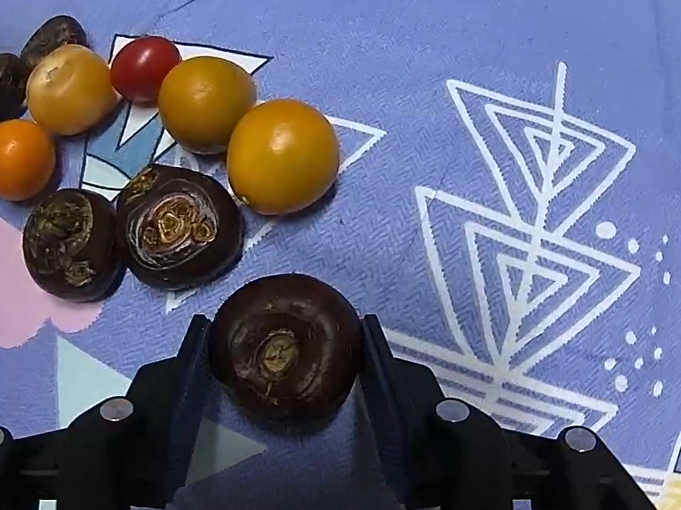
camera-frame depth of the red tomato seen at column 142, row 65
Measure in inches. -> About 6.5 in from the camera.
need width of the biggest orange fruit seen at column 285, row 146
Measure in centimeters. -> roughly 3.5 cm
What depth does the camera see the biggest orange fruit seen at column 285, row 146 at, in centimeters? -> Roughly 13.1 cm.
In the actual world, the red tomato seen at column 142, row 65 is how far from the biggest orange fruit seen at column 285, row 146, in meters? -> About 0.079 m.
